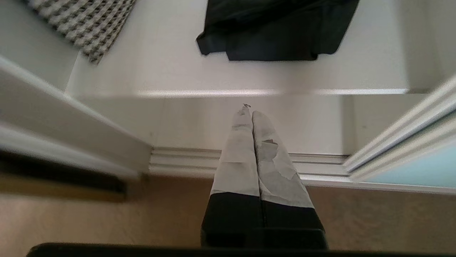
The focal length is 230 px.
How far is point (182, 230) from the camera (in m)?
0.887
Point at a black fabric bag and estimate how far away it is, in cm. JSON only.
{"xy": [258, 29], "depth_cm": 42.0}
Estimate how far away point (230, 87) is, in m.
0.461
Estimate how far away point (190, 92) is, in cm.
47.7
